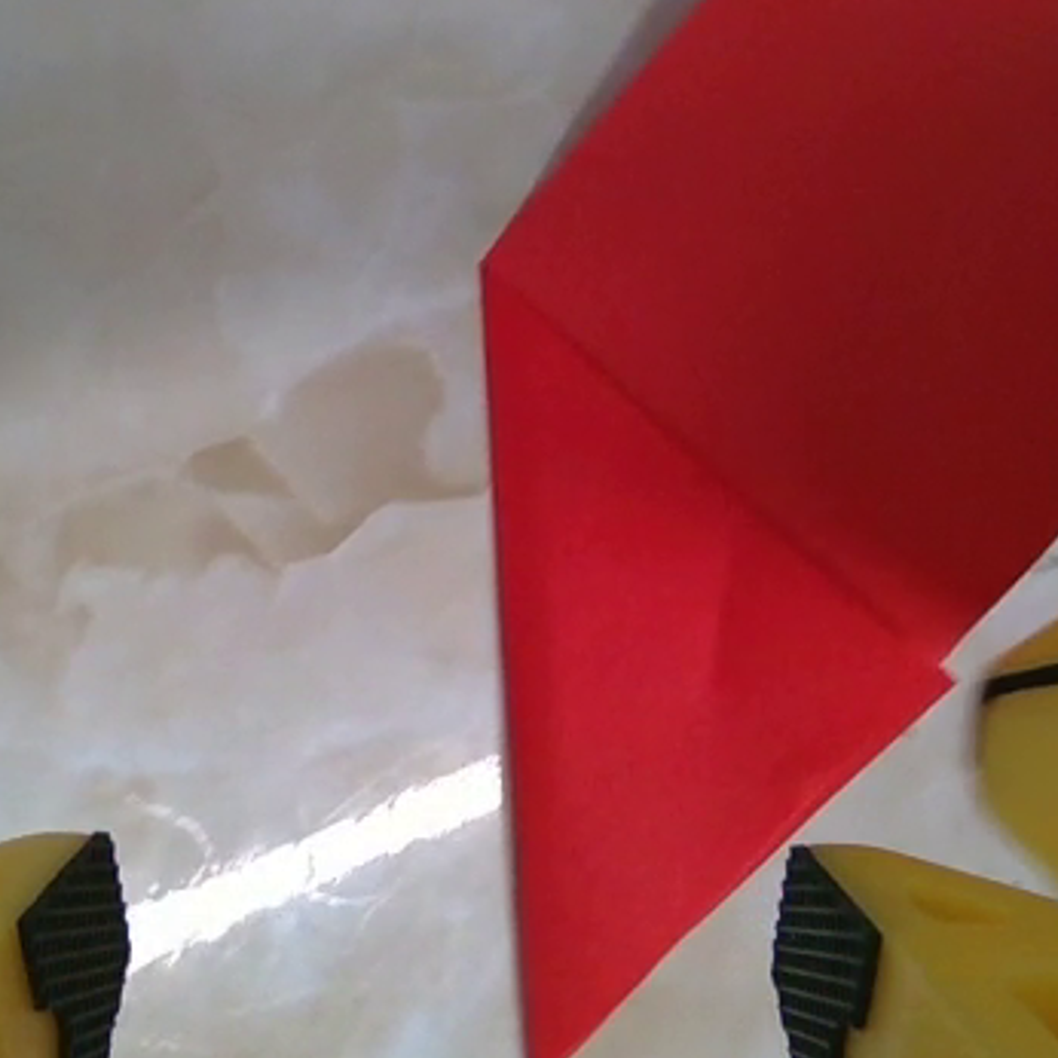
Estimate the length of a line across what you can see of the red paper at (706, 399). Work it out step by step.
True span ≈ 9.7 cm
Endpoints: (509, 230), (969, 624)
Span in the image = √((969 - 509)² + (624 - 230)²) = 606 px
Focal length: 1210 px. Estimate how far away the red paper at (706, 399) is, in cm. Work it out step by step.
Depth = focal length · true span / span in the image = 1210 · 9.7 / 606 = 19.4 cm
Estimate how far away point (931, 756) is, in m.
0.241
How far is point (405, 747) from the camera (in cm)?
18.5
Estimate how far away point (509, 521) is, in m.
0.189
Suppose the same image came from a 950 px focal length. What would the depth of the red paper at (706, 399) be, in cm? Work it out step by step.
Depth = focal length · true span / span in the image = 950 · 9.7 / 606 = 15.2 cm
